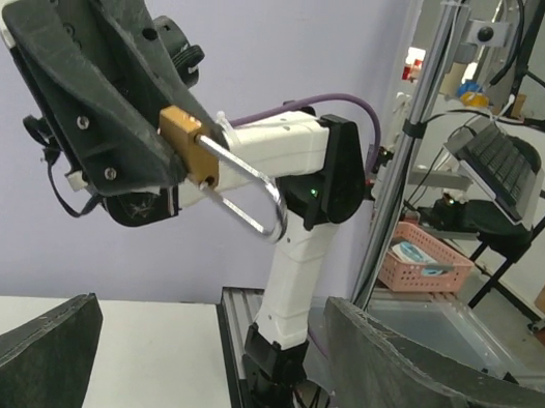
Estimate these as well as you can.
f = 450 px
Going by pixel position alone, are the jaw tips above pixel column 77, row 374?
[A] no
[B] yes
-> B
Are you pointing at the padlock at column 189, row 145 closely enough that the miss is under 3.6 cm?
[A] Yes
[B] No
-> A
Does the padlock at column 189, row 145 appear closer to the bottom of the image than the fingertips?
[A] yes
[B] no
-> B
